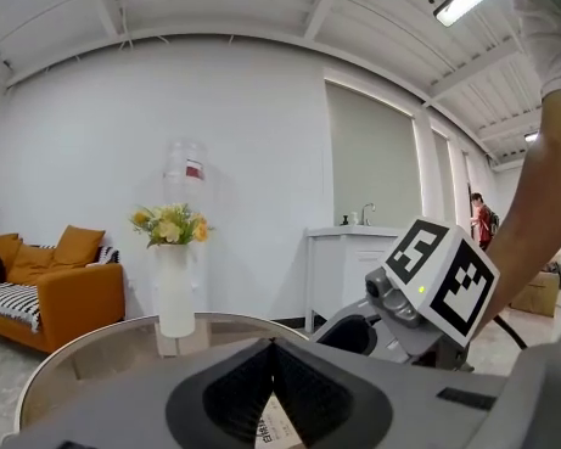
So how far away from us is point (x=301, y=394) in this picture in metres? 0.06 meters
So how far away from us is point (x=161, y=138) in this picture in metres? 1.24 meters
So how far away from us is point (x=363, y=96) in this picture in metres? 2.00 meters
So how far away from us is point (x=264, y=107) in this picture in metres? 1.49 meters
So how far away from us is point (x=400, y=107) in this picture in metres? 2.16 meters
So how far away from us is point (x=302, y=76) in this picture in metres? 1.64 meters
Is point (x=292, y=231) nearer than 3 meters to the camera or not? Yes
